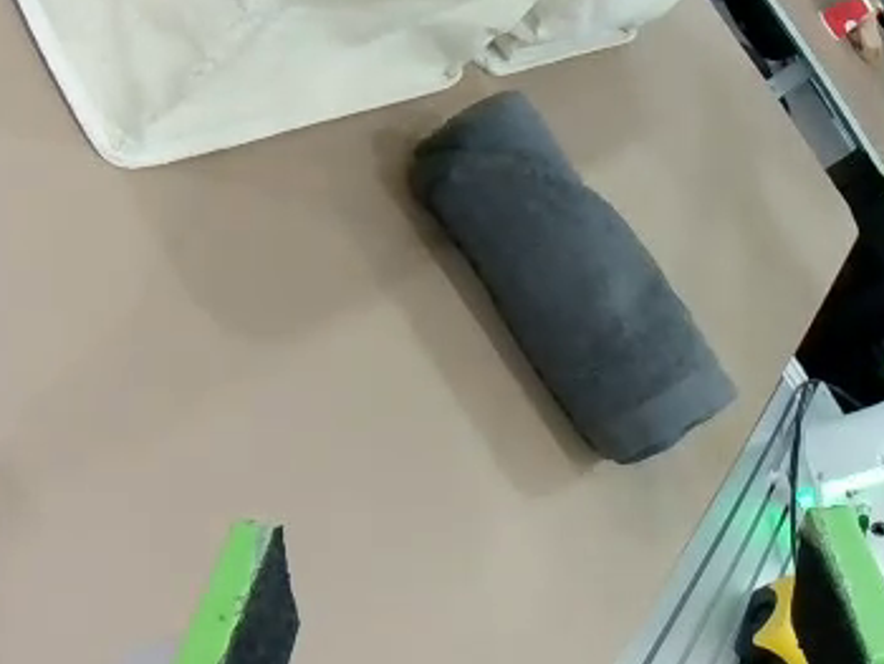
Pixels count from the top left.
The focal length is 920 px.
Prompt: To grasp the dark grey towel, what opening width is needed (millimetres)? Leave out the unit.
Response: 82

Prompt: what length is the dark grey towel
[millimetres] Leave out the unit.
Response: 205

